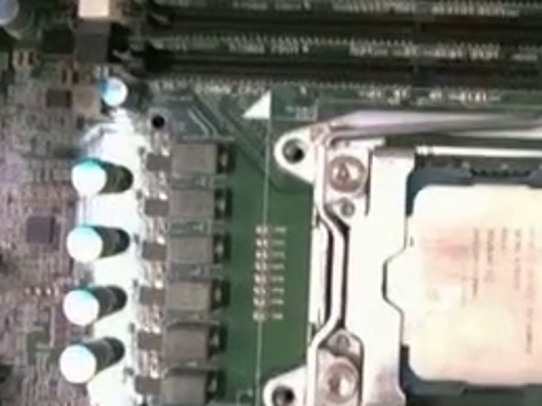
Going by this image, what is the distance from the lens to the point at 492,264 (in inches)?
7.05

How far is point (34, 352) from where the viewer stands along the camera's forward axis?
20.6cm

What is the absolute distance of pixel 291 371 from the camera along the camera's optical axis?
195 mm

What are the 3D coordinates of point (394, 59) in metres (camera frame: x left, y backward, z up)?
(-0.029, -0.189, 0.033)

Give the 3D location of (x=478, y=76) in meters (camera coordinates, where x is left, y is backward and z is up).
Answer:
(-0.047, -0.185, 0.029)

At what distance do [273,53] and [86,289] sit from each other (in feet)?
0.223

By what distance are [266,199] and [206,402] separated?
0.157 feet

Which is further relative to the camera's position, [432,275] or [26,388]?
[26,388]

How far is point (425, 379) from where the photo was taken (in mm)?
182

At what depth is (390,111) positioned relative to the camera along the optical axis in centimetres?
19.1

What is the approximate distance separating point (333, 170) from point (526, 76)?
4.9 cm

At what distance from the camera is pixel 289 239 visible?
0.196 meters

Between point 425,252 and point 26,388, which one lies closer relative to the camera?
point 425,252

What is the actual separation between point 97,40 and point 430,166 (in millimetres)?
77

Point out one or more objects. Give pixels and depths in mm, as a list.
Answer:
- cpu (501, 285): 179 mm

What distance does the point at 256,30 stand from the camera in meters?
0.196

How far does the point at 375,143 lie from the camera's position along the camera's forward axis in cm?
19.0
